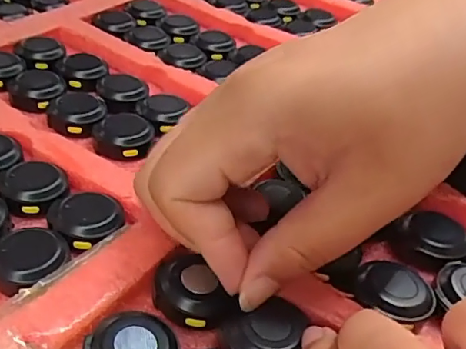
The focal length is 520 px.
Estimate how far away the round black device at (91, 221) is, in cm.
21.2
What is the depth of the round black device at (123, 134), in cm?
26.2
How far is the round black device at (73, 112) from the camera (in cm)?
27.1
